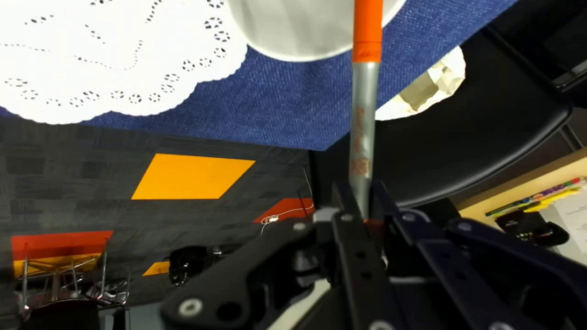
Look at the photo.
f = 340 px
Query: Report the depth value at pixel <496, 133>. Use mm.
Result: 605
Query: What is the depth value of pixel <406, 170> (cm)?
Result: 67.3
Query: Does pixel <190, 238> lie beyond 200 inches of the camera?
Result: No
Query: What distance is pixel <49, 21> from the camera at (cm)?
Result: 22.2
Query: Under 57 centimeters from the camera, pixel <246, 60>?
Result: Yes
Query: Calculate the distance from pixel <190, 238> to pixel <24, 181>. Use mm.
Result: 1725
